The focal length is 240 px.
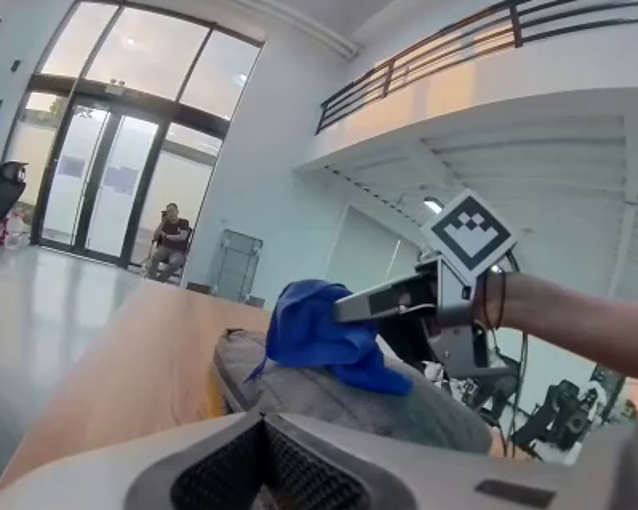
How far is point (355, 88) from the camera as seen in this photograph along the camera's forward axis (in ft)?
11.375

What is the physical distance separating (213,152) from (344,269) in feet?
10.149

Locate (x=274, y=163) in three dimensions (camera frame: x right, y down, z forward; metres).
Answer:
(-0.669, -1.476, 3.786)

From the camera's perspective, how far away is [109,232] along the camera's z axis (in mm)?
2852

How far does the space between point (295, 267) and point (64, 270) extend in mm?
3437

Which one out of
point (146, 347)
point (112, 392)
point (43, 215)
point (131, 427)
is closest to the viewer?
point (131, 427)

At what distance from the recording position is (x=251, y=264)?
3.634 m

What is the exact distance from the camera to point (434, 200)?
3094mm

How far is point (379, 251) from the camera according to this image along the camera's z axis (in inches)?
198.58

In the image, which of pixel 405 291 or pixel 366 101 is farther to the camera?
pixel 366 101

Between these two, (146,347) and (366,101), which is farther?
(366,101)

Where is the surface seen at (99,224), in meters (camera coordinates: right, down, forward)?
(-3.273, -0.605, 2.765)

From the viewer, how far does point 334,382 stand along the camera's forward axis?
0.228 m

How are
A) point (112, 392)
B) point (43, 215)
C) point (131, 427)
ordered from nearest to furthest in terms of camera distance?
point (131, 427)
point (112, 392)
point (43, 215)

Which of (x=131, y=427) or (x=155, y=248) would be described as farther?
(x=155, y=248)

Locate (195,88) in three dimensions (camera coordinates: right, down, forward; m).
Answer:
(-1.825, -2.816, 3.299)

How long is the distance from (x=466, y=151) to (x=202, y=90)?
12.502ft

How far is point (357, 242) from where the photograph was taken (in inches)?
186.20

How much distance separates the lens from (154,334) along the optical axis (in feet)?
1.304

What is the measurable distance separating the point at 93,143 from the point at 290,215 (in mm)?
3374

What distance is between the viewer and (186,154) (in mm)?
3380

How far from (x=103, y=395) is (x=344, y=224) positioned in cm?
446.8

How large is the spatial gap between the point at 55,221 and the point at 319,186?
14.325ft
